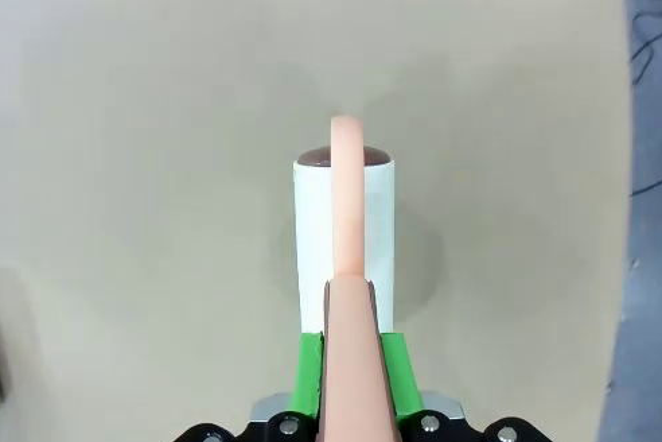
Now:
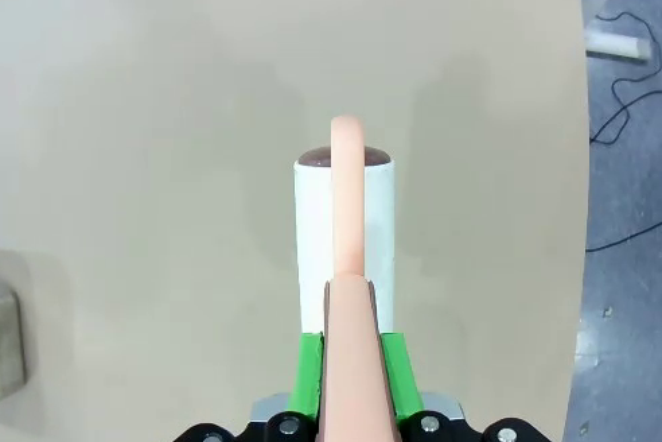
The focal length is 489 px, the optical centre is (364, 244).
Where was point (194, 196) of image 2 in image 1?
[139, 196]
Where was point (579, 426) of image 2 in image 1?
[605, 386]
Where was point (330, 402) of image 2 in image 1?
on the gripper
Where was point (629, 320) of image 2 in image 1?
[656, 273]
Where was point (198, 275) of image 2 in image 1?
[154, 288]
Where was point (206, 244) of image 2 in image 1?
[158, 252]
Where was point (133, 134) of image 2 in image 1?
[70, 126]
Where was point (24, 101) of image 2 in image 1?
out of view
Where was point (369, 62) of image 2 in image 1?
[335, 14]
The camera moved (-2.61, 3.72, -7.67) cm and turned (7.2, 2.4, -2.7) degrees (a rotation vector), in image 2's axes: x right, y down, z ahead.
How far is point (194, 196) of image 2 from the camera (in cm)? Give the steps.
Same point in image 1: (139, 196)
Lens distortion: too large to triangulate
Estimated depth ≈ 37.8 cm
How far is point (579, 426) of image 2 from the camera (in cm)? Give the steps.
Same point in image 1: (605, 386)
Lens distortion: too large to triangulate
Estimated depth ≈ 111.7 cm
